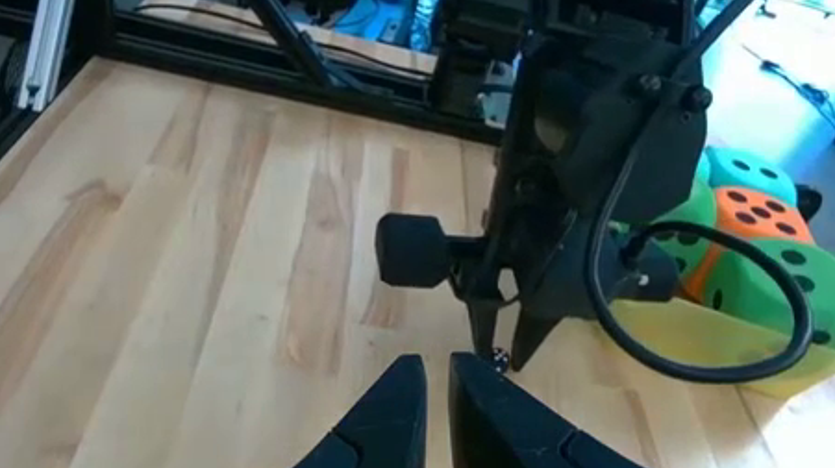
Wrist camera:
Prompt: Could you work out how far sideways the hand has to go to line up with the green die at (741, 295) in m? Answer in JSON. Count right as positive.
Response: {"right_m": 0.244}

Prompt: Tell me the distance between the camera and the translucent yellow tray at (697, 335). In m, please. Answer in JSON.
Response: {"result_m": 0.454}

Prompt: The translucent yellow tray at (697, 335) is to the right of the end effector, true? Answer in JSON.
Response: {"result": true}

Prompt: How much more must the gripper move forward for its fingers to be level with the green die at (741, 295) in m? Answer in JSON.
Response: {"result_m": 0.311}

